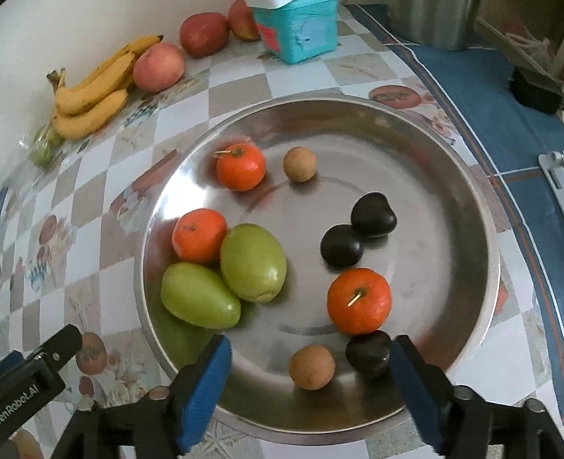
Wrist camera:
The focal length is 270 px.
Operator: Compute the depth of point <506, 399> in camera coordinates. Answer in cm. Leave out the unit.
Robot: 10.4
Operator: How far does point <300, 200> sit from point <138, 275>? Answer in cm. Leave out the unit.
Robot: 12.4
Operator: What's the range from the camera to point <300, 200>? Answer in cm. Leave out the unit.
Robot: 19.3
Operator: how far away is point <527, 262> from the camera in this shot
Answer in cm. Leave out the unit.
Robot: 13.7
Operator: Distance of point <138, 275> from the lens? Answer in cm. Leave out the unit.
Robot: 16.1
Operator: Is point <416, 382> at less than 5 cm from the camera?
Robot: No.
